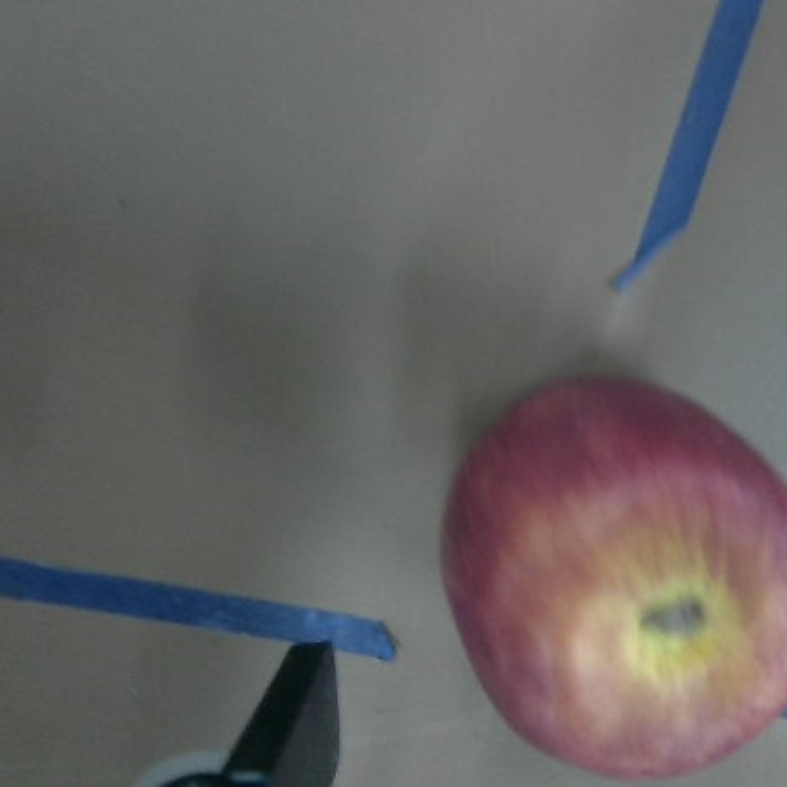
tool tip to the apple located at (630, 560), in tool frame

0.9 centimeters right, then 1.8 centimeters up, then 0.4 centimeters forward

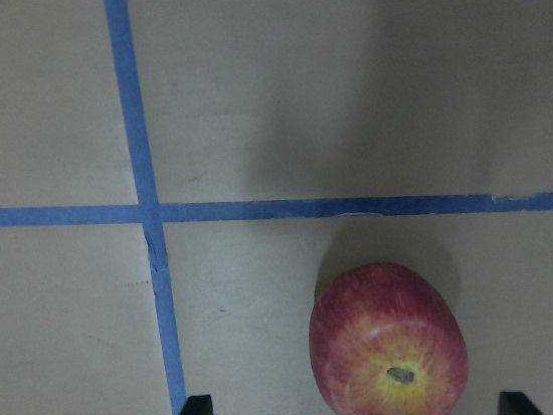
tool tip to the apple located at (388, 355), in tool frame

1.8 centimeters right, then 0.2 centimeters up, then 4.0 centimeters forward

